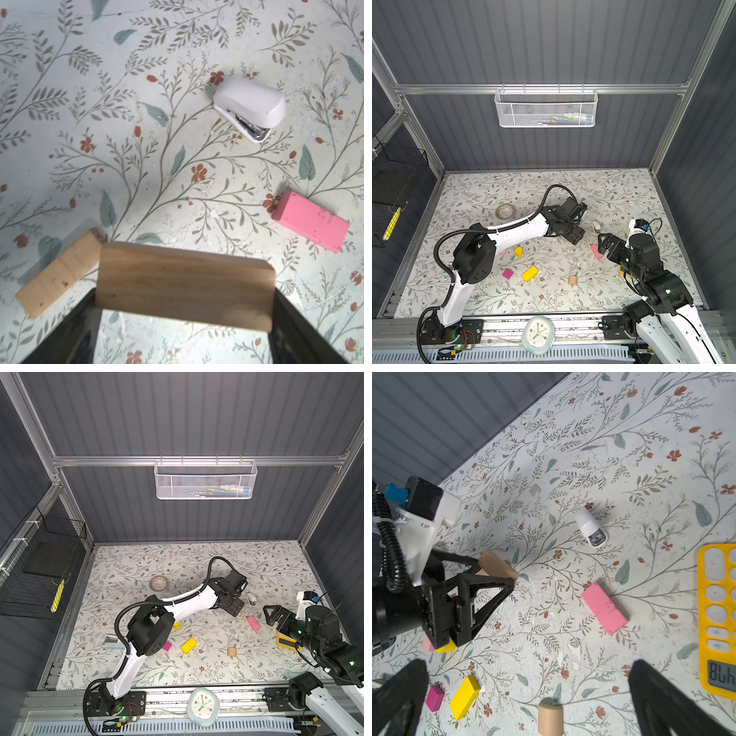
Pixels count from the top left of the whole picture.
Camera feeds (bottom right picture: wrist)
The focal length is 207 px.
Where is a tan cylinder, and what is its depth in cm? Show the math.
Pixel: (550, 720)
Edge pixels: (538, 720), (563, 720)
Span in the image = 563 - 538 = 25 px
True span ≈ 3.2 cm
Distance = focal length * true span / span in the image = 207 * 3.2 / 25 = 26.5 cm
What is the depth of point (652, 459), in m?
0.304
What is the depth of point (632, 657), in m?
0.247
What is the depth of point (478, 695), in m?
0.357
